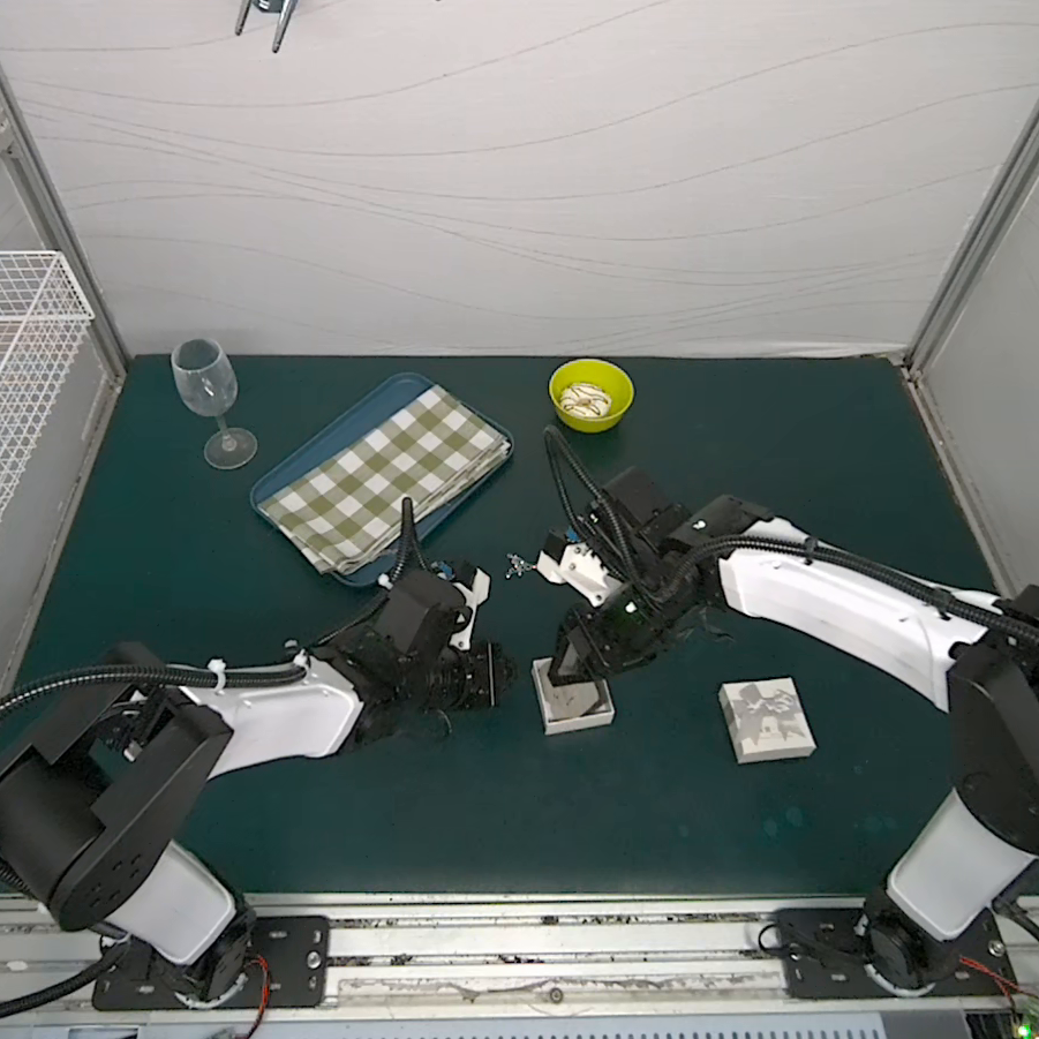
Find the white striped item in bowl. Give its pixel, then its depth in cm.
(585, 399), 115.4 cm
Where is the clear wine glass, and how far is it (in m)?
(203, 375), 0.997 m
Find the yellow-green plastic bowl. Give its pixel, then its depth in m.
(616, 382), 1.165 m
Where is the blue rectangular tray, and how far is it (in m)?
(341, 437), 1.141 m
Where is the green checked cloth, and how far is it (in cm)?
(343, 514), 105.9 cm
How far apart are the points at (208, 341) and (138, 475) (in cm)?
24.2
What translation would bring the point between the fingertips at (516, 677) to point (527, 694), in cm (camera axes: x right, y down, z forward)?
1.3, 2.3, 1.6
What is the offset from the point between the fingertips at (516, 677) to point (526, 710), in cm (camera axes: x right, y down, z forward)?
1.1, 3.9, 1.0
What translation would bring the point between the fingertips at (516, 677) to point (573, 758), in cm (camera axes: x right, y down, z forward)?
5.9, 7.9, -1.9
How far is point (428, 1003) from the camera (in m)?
0.74
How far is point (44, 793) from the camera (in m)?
0.46
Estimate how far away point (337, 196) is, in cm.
105.7
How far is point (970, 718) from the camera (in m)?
0.47
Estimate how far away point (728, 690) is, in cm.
89.1
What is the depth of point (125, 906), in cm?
46.9
